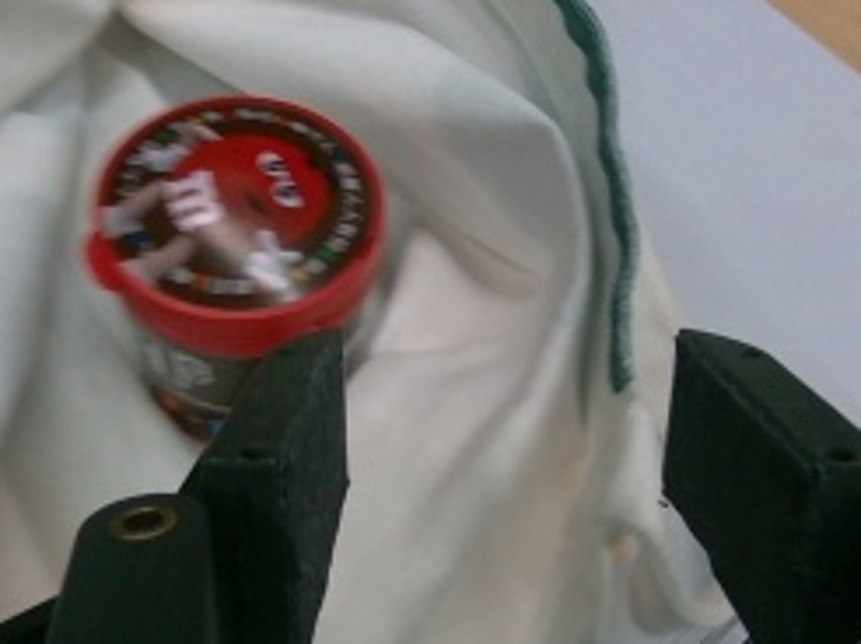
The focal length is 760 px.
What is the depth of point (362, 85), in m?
0.207
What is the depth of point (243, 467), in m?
0.071
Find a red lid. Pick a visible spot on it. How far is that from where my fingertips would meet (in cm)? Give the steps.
Where the fingertips would meet: pixel (502, 397), depth ≈ 11.2 cm
Red lid: pixel (236, 239), depth ≈ 16.0 cm
Forward = object depth − fingertip depth = 16.0 − 11.2 = 4.8 cm
Right of the fingertips ≈ -5.2 cm
Down from the fingertips ≈ -3.0 cm
Straight-line distance = √(forward² + right² + down²) = √(4.8² + (-5.2)² + (-3.0)²) = 7.7 cm
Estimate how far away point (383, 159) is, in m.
0.212
